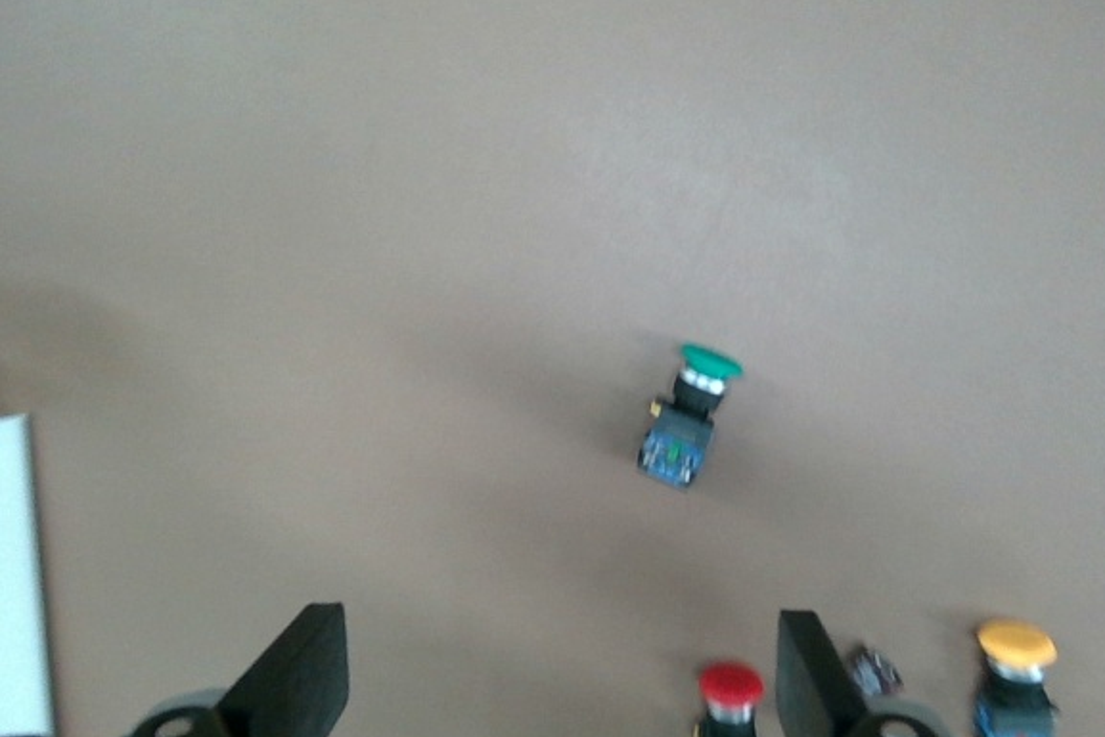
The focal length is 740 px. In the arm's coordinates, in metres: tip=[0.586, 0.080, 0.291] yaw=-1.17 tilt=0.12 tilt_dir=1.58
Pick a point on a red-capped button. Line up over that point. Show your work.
Red-capped button: at (730, 682)
Spot straight below the gripper: (648, 423)
Gap right in the picture ≈ 0.049 m
Gap up in the picture ≈ -0.151 m
Picture right, in the arm's axes = (cos(yaw), sin(yaw)) = (cos(-1.17), sin(-1.17)) = (0.390, -0.921)
Picture up, in the arm's axes = (-sin(yaw), cos(yaw)) = (0.921, 0.390)
Move = gap right * picture right + gap up * picture up = 0.049 * (0.390, -0.921) + (-0.151) * (0.921, 0.390) = (-0.120, -0.104) m
Goal = tip + move = (0.586, 0.080) + (-0.120, -0.104) = (0.466, -0.024) m
Length of the move = sqrt((-0.120)^2 + (-0.104)^2) = 0.159 m
Lined up to begin with (within 0.02 m)? 0.159 >= 0.02, so no
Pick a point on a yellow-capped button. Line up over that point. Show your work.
Yellow-capped button: at (1015, 644)
Spot straight below the gripper: (648, 423)
Gap right in the picture ≈ 0.209 m
Gap up in the picture ≈ -0.121 m
Picture right, in the arm's axes = (cos(yaw), sin(yaw)) = (cos(-1.17), sin(-1.17)) = (0.390, -0.921)
Picture up, in the arm's axes = (-sin(yaw), cos(yaw)) = (0.921, 0.390)
Move = gap right * picture right + gap up * picture up = 0.209 * (0.390, -0.921) + (-0.121) * (0.921, 0.390) = (-0.030, -0.240) m
Goal = tip + move = (0.586, 0.080) + (-0.030, -0.240) = (0.556, -0.160) m
Length of the move = sqrt((-0.030)^2 + (-0.240)^2) = 0.242 m
Lined up to begin with (within 0.02 m)? 0.242 >= 0.02, so no
